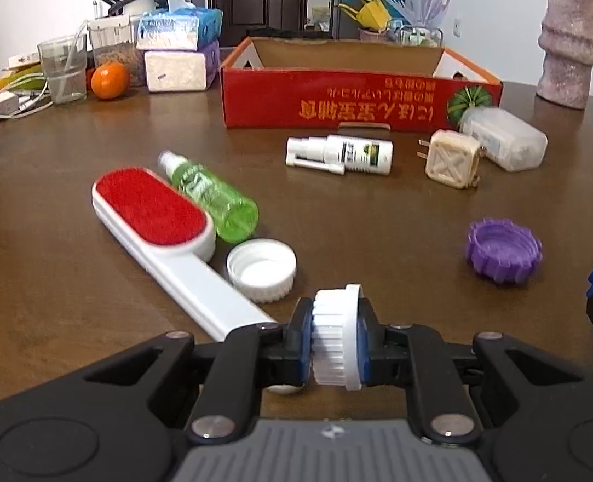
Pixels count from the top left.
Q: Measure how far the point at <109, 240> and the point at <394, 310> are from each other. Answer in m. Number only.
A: 0.212
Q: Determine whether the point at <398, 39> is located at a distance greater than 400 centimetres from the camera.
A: no
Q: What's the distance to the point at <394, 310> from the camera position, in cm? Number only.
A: 23.8
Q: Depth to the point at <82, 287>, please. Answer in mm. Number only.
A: 249
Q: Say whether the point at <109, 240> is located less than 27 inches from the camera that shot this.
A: yes
